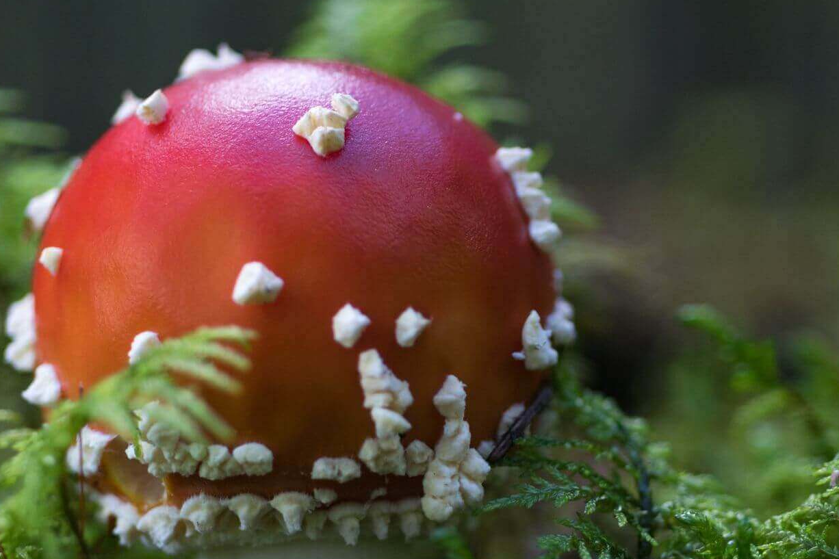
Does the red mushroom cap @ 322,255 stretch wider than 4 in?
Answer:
No.
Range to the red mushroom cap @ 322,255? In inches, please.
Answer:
5.4
